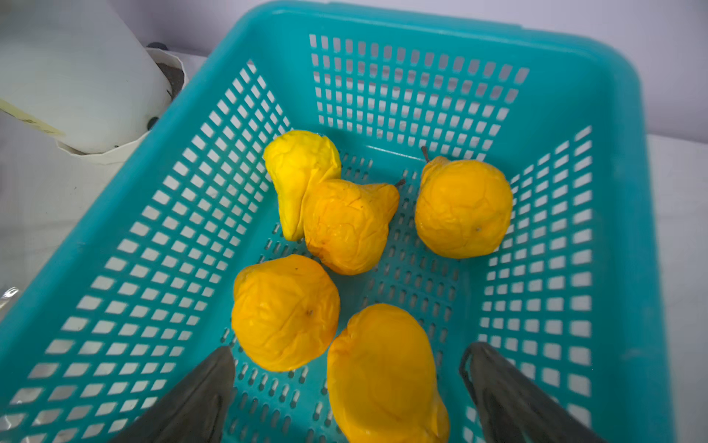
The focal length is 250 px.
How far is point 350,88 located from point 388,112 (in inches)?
1.57

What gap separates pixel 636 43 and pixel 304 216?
31.9 centimetres

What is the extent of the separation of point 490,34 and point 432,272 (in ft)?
0.535

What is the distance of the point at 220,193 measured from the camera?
0.199 metres

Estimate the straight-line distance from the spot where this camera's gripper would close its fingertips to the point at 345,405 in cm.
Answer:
5.5

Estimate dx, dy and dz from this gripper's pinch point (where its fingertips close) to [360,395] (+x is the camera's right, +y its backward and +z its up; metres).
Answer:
(0.005, -0.033, -0.035)

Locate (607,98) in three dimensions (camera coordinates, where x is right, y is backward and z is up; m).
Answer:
(0.143, -0.137, 0.061)

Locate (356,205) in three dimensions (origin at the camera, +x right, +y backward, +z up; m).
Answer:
(0.005, -0.173, 0.007)

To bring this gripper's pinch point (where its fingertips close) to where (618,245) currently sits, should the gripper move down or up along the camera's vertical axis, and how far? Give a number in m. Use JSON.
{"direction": "up", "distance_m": 0.039}

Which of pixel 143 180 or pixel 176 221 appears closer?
pixel 143 180

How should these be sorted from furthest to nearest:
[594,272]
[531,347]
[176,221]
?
[176,221] → [531,347] → [594,272]

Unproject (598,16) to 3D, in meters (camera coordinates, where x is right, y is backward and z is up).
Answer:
(0.212, -0.211, 0.159)

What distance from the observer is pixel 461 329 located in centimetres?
18.5

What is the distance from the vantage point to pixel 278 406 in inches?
7.21

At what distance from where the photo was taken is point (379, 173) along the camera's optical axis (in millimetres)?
251

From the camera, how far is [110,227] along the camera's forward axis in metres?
0.143

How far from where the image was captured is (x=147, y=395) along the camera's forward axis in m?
0.176

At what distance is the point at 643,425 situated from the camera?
0.082m

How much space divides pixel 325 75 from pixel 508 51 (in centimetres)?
14.5

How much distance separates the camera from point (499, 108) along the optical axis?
189 mm

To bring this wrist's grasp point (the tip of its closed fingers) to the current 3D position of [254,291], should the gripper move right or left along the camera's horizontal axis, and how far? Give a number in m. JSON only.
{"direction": "left", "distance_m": 0.058}

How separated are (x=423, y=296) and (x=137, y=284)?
20.3cm

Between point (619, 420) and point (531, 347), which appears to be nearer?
point (619, 420)

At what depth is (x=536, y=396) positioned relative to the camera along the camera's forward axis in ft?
0.222

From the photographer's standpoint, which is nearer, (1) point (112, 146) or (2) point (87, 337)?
(2) point (87, 337)

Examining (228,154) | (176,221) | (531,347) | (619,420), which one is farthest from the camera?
(228,154)

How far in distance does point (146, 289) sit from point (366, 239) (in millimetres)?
152
